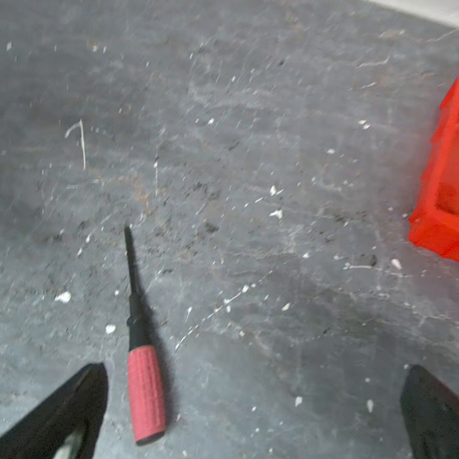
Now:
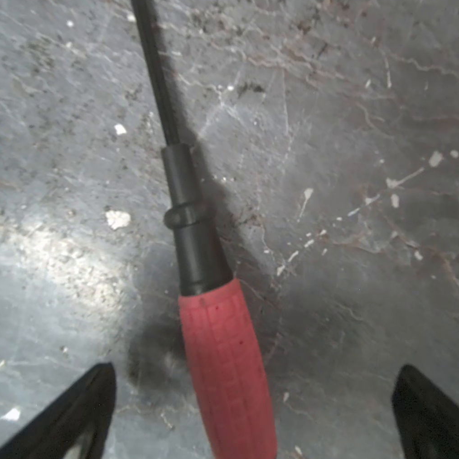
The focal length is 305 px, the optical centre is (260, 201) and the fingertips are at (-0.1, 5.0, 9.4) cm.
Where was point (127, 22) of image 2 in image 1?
[124, 255]
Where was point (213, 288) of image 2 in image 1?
[140, 346]
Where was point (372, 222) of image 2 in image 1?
[218, 319]
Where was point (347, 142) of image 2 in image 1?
[206, 286]
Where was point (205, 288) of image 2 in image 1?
[136, 346]
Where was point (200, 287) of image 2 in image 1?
[135, 346]
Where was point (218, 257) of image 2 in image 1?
[146, 337]
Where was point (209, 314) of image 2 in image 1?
[137, 358]
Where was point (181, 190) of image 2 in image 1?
[133, 310]
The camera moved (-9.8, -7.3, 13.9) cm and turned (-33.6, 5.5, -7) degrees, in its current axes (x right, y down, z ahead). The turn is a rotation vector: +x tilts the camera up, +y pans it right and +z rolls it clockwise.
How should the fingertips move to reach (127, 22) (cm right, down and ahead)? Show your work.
In image 1: (124, 255)
Lens distortion: small
Without the rotation = (124, 255) rotated by (33.6, -5.5, 7) degrees = (77, 43)
Parallax in x = 77 − 127 = -50 px
Pixels from centre = 77 − 260 = -183 px
Depth = (focal length × move right − pixels from centre × move ahead) ÷ parallax = (305 × (-9.8) − (-183) × 13.9) ÷ (-50) = (-2989 − (-2543.7)) ÷ (-50) = -445.3 ÷ (-50) = 8.9 cm
Right of the camera ≈ -3.9 cm
Down from the camera ≈ -4.9 cm
From the fingertips = (right, down, depth) − fingertips = (-3.9, -4.9, 8.9) − (-0.1, 5.0, 9.4) = (-3.8, -9.9, -0.5) cm
Between the fingers? no
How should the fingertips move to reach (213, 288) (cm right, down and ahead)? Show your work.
In image 1: (140, 346)
Lens distortion: small, but non-square pixels can throw off triangulation
Estimated depth ≈ 9.0 cm
Right of the camera ≈ -1.4 cm
Down from the camera ≈ 2.4 cm
From the fingertips = (right, down, depth) − fingertips = (-1.4, 2.4, 9.0) − (-0.1, 5.0, 9.4) = (-1.3, -2.6, -0.4) cm
Between the fingers? no
